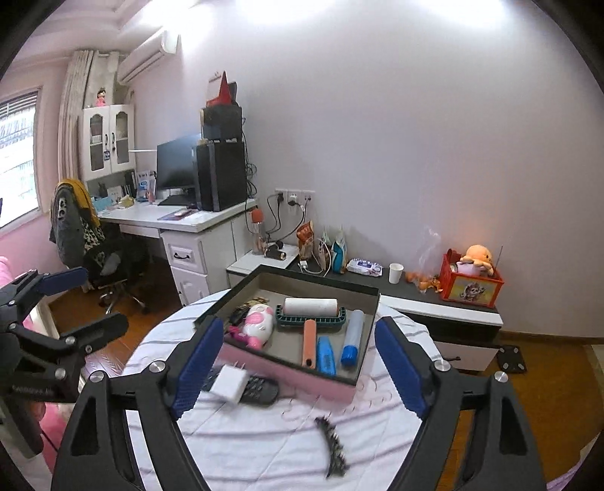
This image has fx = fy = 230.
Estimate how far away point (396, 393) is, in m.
0.282
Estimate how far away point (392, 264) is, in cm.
112.3
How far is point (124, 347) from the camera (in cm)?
112.4
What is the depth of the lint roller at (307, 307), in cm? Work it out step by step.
Physical size: about 10.6 cm
Opposite edges: (281, 307), (338, 308)
Size in pixels = sqrt((338 - 281)^2 + (308 - 307)^2) = 57 px
Distance from the camera = focal length * physical size / size in pixels = 230 * 10.6 / 57 = 42.8 cm
